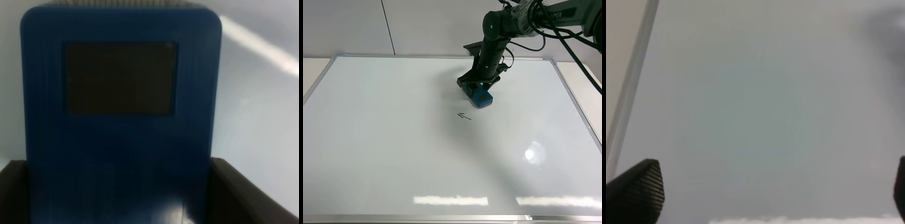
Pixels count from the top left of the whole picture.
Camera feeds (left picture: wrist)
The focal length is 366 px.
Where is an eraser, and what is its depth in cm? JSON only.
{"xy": [119, 140], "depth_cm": 10.5}
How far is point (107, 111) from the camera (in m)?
0.103
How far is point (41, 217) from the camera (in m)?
0.110
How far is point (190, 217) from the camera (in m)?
0.110
